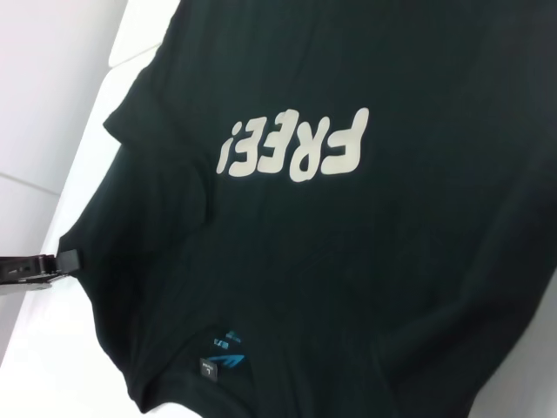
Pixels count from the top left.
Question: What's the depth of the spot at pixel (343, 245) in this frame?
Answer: 13.1 inches.

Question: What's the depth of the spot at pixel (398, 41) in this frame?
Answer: 14.1 inches.

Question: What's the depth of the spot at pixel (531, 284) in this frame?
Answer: 9.4 inches.

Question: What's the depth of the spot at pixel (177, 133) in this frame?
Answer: 21.6 inches.

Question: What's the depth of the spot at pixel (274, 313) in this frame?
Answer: 14.2 inches.

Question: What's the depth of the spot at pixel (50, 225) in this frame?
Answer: 33.1 inches.

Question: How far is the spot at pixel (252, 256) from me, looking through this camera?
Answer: 15.7 inches.

